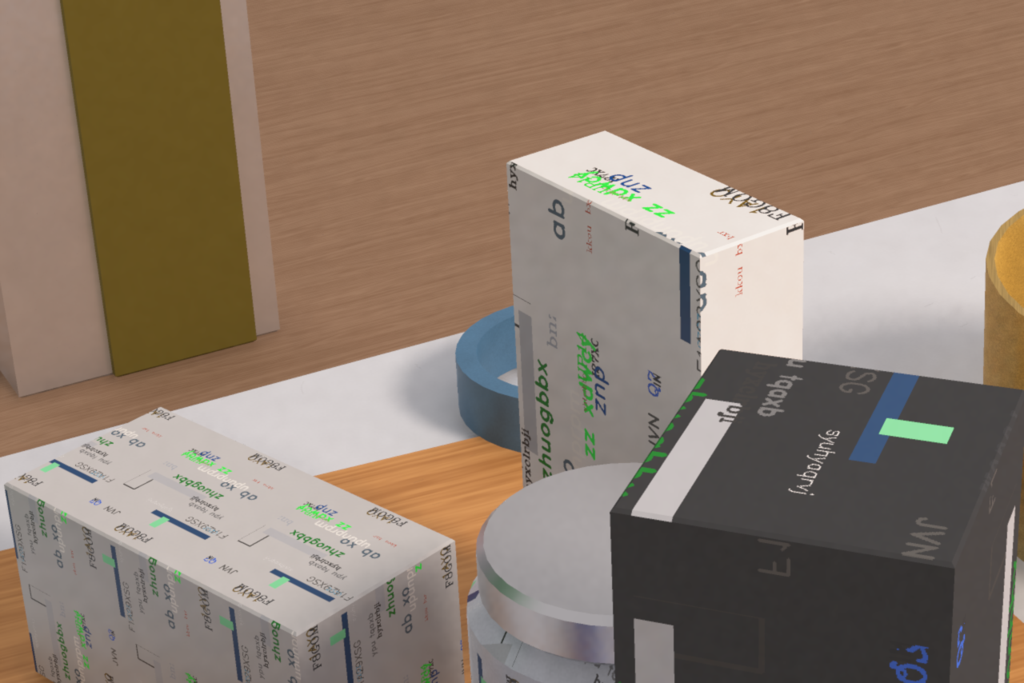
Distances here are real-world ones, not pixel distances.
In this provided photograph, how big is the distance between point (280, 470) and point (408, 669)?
0.083 metres

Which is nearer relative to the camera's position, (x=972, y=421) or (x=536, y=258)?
(x=972, y=421)

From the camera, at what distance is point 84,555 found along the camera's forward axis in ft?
2.350

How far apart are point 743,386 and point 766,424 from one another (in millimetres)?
17

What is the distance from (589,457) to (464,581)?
0.121 meters

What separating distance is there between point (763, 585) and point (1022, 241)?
0.427m

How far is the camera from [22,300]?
109.14 inches

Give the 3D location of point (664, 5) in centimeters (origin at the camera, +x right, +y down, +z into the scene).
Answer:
(27.0, -59.4, 404.9)

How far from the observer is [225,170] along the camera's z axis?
2818 millimetres

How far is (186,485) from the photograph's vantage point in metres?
0.727

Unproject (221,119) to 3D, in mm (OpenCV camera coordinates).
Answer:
(-355, -271, 2789)

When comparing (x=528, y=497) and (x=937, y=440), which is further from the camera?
(x=528, y=497)

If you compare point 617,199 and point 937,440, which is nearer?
point 937,440

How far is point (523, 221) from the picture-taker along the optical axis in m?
0.695

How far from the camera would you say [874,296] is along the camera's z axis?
1000 mm

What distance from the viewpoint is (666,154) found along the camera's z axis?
3433 mm

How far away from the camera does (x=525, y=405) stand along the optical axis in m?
0.727
